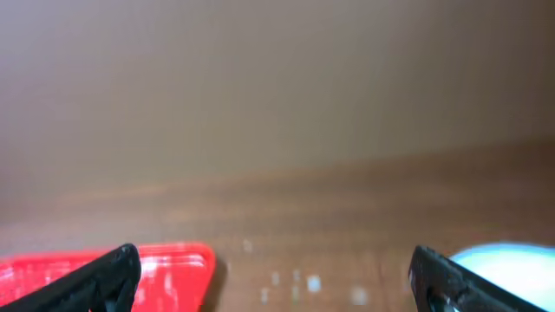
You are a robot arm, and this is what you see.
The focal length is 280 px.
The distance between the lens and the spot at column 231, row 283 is 35.9 centimeters.
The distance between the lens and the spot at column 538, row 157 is 51.3 centimeters.
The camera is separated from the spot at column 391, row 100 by 56.8 centimeters.
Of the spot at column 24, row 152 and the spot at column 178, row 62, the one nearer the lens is the spot at column 178, row 62.
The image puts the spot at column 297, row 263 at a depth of 37.4 centimeters.
